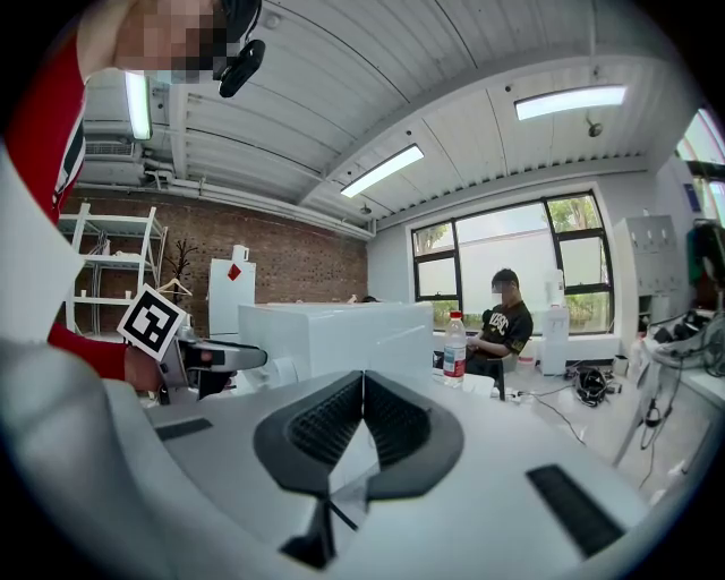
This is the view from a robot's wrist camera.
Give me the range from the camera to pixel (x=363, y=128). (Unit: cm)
140.6 cm
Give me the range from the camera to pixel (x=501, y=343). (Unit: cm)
95.3 cm
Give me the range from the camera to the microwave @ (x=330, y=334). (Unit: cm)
15.8 cm
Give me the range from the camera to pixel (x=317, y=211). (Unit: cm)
303.8 cm
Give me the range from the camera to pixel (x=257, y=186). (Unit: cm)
211.8 cm
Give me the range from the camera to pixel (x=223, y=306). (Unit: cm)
150.2 cm
